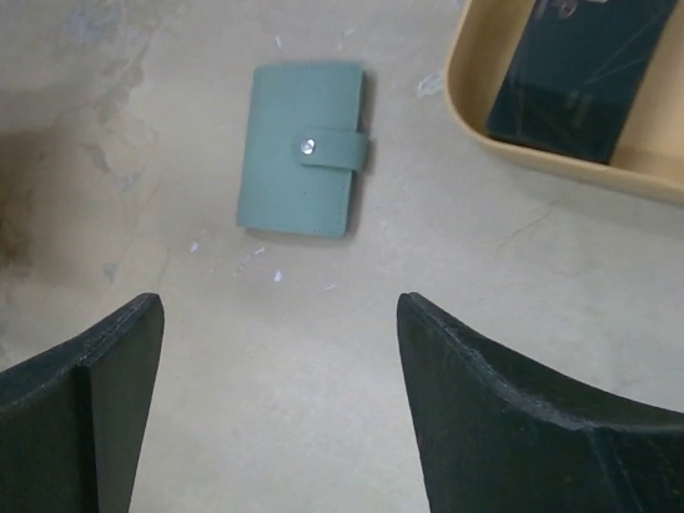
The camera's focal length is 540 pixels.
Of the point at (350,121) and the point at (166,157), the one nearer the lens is the point at (350,121).
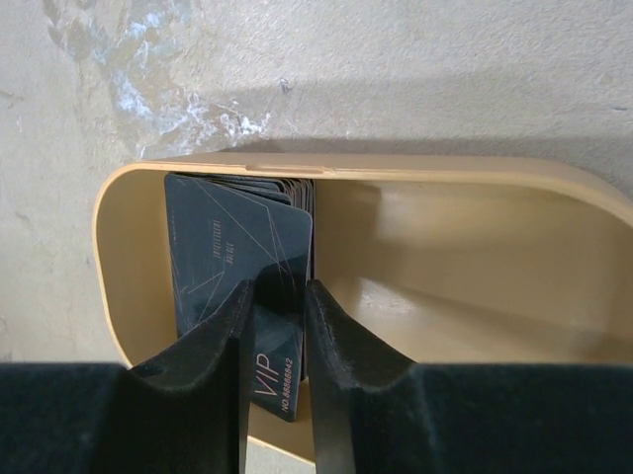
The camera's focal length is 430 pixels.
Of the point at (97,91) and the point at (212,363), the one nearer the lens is the point at (212,363).
